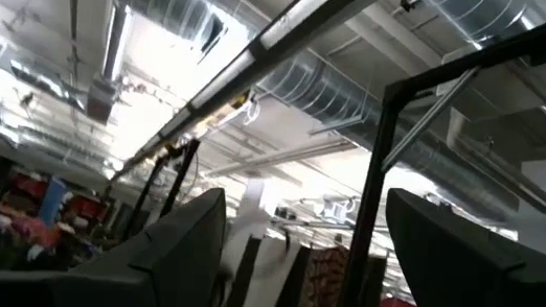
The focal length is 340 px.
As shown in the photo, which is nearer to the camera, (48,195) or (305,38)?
(305,38)

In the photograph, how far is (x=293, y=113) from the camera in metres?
3.992

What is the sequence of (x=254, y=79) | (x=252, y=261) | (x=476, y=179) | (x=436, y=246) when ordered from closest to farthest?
(x=436, y=246) < (x=254, y=79) < (x=476, y=179) < (x=252, y=261)

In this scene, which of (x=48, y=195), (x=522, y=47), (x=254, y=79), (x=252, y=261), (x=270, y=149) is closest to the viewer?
(x=522, y=47)

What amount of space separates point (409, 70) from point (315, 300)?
2.065 meters

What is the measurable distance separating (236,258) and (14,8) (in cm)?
410.3

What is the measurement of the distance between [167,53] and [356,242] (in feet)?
10.899

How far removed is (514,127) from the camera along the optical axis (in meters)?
3.062

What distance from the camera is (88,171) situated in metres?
5.253

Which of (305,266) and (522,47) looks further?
(305,266)

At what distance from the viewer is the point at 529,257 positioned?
64mm

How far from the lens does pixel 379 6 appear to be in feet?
7.098

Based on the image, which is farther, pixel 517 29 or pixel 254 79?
pixel 254 79

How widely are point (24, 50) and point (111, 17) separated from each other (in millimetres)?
2343

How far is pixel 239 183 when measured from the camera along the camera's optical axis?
230.83 inches

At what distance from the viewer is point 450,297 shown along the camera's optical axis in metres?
0.074

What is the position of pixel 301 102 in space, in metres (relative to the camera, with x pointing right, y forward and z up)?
(0.240, 2.810, 0.423)

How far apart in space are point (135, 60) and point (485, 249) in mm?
4242

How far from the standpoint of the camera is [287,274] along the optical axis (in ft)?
11.562

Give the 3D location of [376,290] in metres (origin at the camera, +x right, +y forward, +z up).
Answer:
(0.809, 2.653, -1.077)

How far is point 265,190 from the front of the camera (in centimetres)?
541.8

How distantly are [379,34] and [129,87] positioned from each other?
3.309 metres

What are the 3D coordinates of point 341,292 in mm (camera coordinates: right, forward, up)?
(145, 719, -295)
